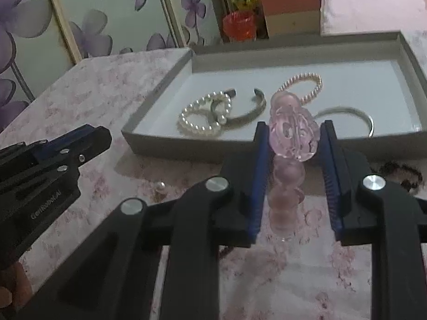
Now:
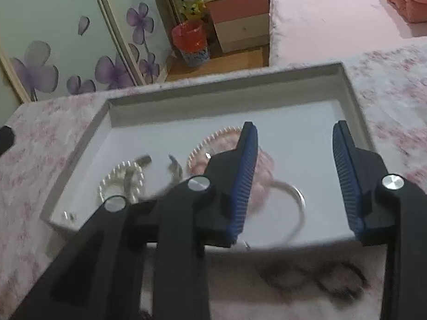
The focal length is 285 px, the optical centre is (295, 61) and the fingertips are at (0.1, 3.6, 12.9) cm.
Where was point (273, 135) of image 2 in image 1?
[341, 81]
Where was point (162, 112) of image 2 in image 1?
[241, 62]
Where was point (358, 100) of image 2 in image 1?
[415, 58]
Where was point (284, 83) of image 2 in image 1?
[351, 44]
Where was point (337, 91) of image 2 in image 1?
[396, 54]
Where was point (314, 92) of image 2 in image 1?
[376, 53]
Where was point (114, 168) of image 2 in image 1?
[198, 100]
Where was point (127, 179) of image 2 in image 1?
[212, 108]
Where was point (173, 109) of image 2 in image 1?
[252, 60]
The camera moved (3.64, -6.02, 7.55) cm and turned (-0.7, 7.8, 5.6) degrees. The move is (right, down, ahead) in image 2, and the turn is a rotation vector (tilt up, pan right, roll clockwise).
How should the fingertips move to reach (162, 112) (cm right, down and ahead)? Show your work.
Same point in image 1: (241, 62)
Lens distortion: too large to triangulate
Depth ≈ 33.1 cm
Right of the camera ≈ -16.9 cm
Down from the camera ≈ 6.5 cm
Offset = (right, down, depth) - fingertips = (-16.9, 6.5, 33.1) - (0.1, 3.6, 12.9) = (-17.0, 2.9, 20.2) cm
Between the fingers? no
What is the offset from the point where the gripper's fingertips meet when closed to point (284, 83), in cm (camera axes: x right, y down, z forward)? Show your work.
Same point in image 1: (351, 44)
Lens distortion: small
Corrected for the turn = (351, 44) rotated by (0.7, -7.8, -5.6) degrees = (310, 37)
Disparity in y = 37 - 83 = -46 px
Pixels from centre = 37 - 61 = -24 px
Depth = (focal length * move down - pixels from centre * move ahead) / disparity = (285 * (-6.02) - (-24) * 7.55) / (-46) = (-1715.7 - (-181.2)) / (-46) = -1534.5 / (-46) = 33.4 cm
Right of the camera = (x - centre x) * depth / focal length = (284 - 295) * 33.4 / 285 = -1.3 cm
Down from the camera = (y - centre y) * depth / focal length = (83 - 61) * 33.4 / 285 = 2.6 cm
Offset = (right, down, depth) - fingertips = (-1.3, 2.6, 33.4) - (0.1, 3.6, 12.9) = (-1.4, -1.0, 20.5) cm
Between the fingers? no
